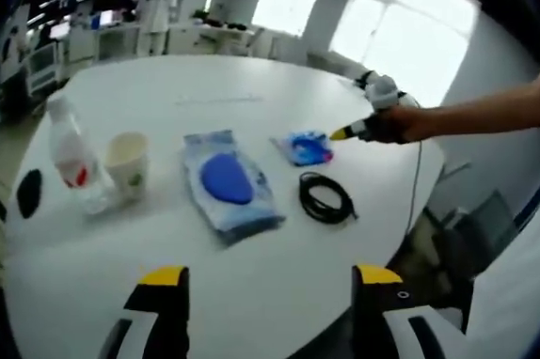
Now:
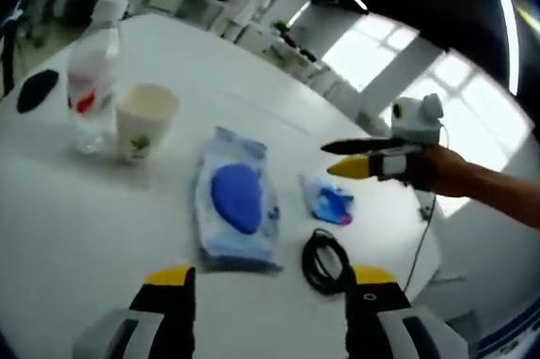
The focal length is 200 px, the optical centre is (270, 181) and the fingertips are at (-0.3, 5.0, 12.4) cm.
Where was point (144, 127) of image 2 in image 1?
[132, 167]
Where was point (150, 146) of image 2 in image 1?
[144, 178]
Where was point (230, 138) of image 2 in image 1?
[198, 140]
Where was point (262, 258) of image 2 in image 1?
[266, 216]
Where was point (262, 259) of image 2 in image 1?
[266, 216]
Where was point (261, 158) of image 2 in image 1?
[231, 141]
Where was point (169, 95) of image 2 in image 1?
[138, 135]
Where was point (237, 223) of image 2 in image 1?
[235, 199]
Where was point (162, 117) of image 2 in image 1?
[141, 153]
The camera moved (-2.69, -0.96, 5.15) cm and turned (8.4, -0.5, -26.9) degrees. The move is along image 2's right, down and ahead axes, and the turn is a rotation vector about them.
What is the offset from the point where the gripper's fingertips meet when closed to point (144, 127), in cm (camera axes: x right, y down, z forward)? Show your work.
Match in image 1: (132, 167)
Lens distortion: too large to triangulate
Depth ≈ 16.1 cm
Right of the camera ≈ -12.3 cm
Down from the camera ≈ -5.3 cm
Offset = (right, down, depth) - fingertips = (-12.3, -5.3, 16.1) - (-0.3, 5.0, 12.4) = (-12.0, -10.3, 3.7) cm
Is that point where the fingertips would close? no
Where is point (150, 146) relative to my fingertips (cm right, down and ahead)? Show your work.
Match in image 1: (144, 178)
Lens distortion: too large to triangulate
Depth ≈ 19.1 cm
Right of the camera ≈ -13.3 cm
Down from the camera ≈ -4.0 cm
Offset = (right, down, depth) - fingertips = (-13.3, -4.0, 19.1) - (-0.3, 5.0, 12.4) = (-13.0, -9.0, 6.7) cm
Is that point where the fingertips would close? no
